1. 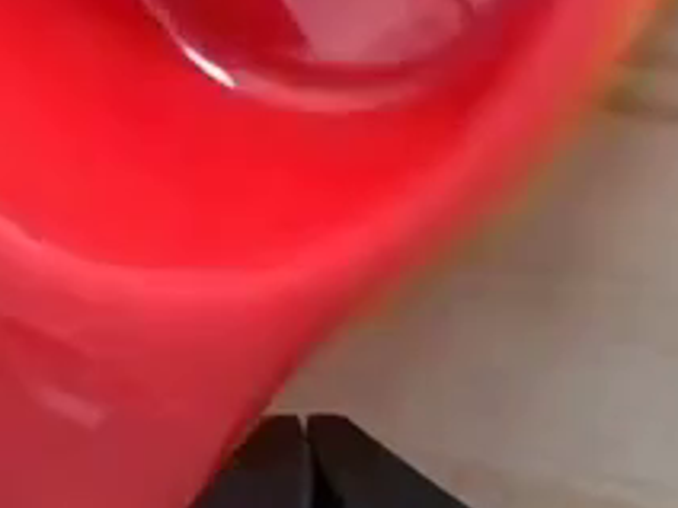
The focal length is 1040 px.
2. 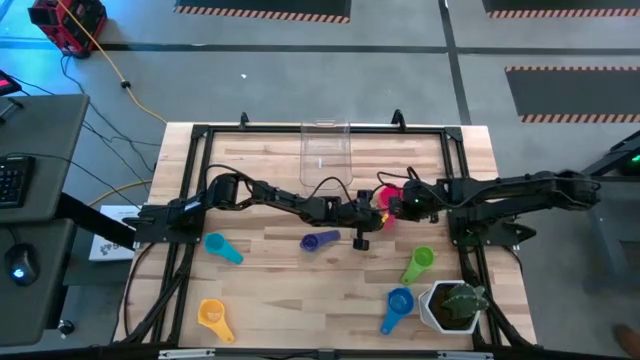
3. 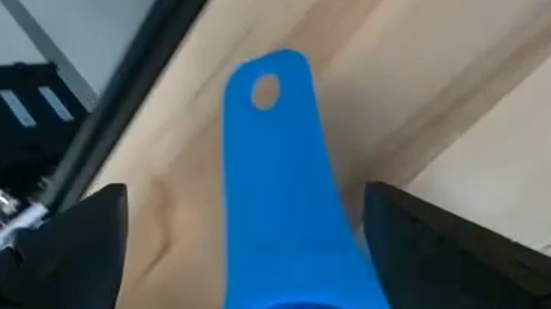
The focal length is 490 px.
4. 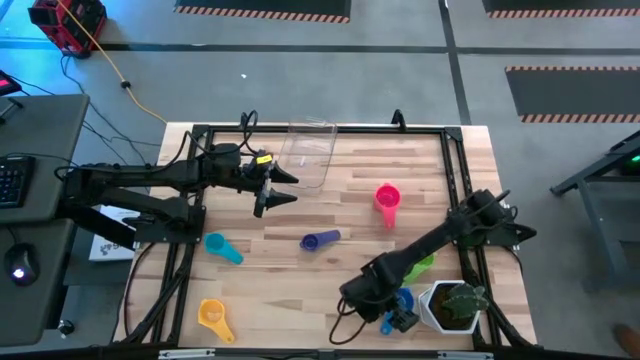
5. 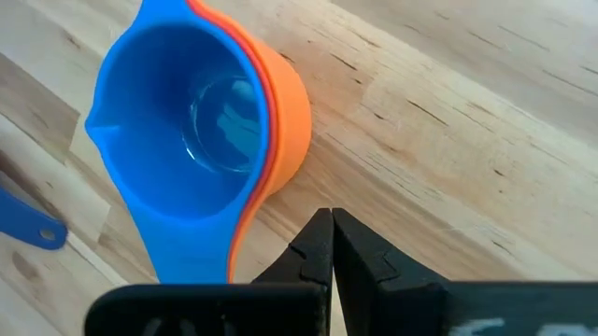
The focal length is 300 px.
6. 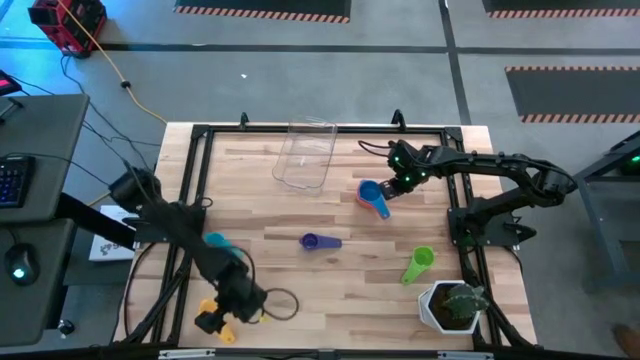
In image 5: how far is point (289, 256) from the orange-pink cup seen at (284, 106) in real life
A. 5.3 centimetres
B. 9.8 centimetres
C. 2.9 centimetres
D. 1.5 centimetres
A
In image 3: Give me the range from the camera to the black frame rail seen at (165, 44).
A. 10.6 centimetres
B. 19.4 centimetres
B
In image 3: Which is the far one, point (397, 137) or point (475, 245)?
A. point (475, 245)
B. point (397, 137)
B
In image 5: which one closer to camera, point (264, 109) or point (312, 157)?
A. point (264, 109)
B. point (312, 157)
A
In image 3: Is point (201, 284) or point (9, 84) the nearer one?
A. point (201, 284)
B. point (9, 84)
A
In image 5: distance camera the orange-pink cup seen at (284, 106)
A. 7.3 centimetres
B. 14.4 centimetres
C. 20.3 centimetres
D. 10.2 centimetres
D
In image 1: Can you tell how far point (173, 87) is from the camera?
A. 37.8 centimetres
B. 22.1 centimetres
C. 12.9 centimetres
C
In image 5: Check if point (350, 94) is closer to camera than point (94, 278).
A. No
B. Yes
B
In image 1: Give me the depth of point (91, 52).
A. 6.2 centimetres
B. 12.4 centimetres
B
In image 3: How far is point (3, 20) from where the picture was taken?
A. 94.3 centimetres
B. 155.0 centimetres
B
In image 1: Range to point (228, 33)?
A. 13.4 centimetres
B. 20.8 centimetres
A
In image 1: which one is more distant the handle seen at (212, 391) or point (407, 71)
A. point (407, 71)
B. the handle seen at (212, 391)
A
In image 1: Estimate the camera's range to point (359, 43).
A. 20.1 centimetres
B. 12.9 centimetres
B
